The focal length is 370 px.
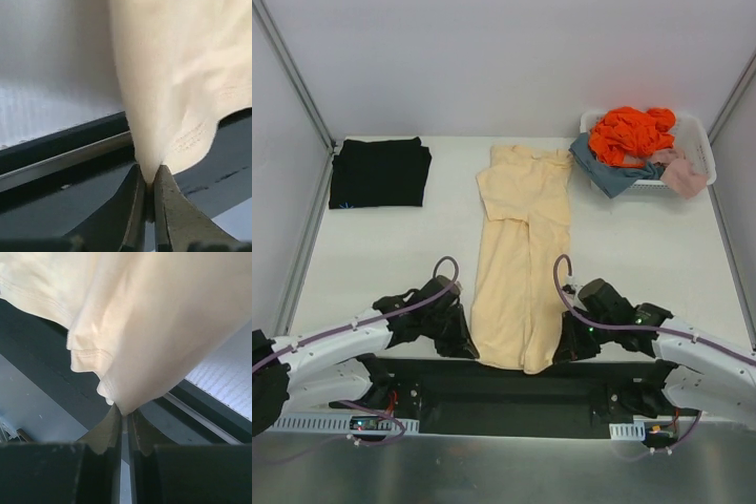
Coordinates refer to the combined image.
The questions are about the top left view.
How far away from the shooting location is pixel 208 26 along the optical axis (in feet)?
0.488

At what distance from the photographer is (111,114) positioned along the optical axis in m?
0.167

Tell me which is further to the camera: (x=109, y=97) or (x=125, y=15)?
(x=109, y=97)

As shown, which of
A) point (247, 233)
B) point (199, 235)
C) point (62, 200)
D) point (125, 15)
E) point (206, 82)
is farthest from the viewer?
point (247, 233)

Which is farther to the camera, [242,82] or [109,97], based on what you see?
[242,82]

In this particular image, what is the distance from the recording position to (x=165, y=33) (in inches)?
5.15

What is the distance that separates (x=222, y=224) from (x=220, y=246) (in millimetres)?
340

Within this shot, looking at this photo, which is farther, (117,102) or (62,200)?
(62,200)

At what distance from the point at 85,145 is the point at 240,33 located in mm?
86

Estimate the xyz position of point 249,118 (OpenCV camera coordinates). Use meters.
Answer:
(0.078, -0.005, 0.232)

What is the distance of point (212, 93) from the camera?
6.87 inches

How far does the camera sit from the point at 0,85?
0.412ft

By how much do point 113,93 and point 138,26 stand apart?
0.129 feet

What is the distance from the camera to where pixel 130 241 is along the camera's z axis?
0.075 meters

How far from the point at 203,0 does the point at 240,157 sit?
0.154 m

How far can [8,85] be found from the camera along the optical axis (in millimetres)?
127

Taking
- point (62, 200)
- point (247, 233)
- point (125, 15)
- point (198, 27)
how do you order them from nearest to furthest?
point (125, 15)
point (198, 27)
point (62, 200)
point (247, 233)

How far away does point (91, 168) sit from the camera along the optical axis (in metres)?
0.185

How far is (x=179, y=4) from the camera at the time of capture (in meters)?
0.129

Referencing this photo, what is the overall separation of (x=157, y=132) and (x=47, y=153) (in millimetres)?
51

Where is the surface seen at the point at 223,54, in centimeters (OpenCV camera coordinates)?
(4.3, -3.2, 16.5)

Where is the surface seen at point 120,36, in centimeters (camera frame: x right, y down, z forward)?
(-0.2, -3.0, 12.6)

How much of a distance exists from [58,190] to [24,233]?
3.2 centimetres
